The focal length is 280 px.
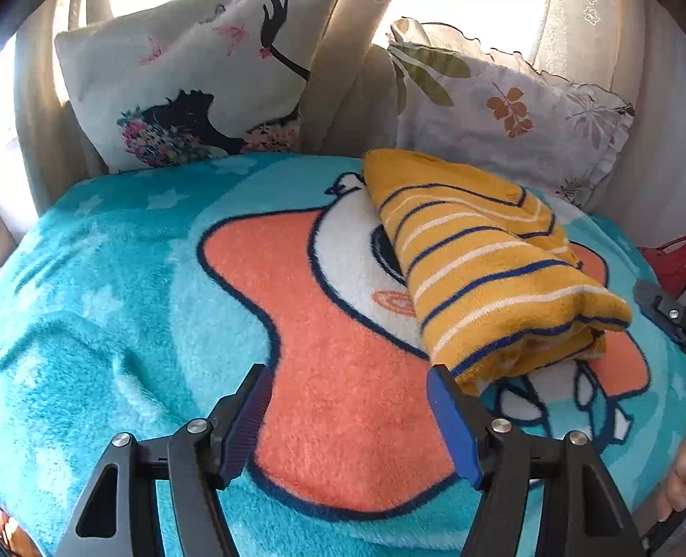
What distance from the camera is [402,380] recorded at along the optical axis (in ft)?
0.564

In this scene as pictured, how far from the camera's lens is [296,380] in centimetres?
16.6

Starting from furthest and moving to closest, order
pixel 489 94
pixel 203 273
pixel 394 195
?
pixel 489 94, pixel 394 195, pixel 203 273

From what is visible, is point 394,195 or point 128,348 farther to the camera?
point 394,195

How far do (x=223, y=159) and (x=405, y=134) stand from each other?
26.2cm

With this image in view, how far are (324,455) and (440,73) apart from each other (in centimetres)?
41.4

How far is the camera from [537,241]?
20.9cm

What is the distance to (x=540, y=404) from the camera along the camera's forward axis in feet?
0.530

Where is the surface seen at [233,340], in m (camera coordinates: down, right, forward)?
(0.042, -0.075, 0.180)

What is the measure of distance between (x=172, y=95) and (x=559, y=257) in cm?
43.4

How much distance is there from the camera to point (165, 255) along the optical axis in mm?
227

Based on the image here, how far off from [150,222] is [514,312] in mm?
337

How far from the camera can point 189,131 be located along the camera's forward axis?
28.3cm

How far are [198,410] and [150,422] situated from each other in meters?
0.033

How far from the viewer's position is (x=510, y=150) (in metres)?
0.350

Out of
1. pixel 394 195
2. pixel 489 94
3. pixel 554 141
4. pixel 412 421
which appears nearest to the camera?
pixel 412 421

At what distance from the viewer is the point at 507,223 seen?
22.3 centimetres

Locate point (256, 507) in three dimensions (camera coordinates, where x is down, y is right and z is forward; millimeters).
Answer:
(122, -48, 110)

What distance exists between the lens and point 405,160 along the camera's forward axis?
0.299m

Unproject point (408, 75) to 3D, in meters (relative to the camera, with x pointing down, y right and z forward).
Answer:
(-0.264, 0.082, 0.289)

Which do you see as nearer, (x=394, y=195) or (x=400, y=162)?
(x=394, y=195)

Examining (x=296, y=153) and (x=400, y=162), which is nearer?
(x=400, y=162)

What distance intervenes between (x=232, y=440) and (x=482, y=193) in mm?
280
